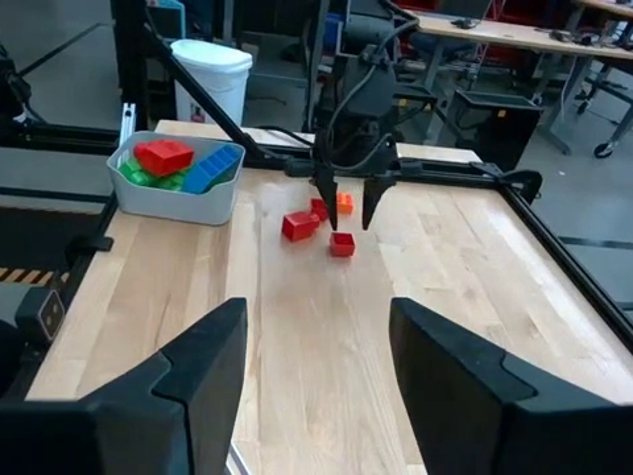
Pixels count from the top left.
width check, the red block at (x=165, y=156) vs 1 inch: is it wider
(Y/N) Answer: Y.
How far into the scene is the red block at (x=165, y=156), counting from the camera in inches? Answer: Roughly 25.7 inches.
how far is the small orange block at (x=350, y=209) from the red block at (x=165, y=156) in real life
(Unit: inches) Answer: Roughly 12.4 inches.
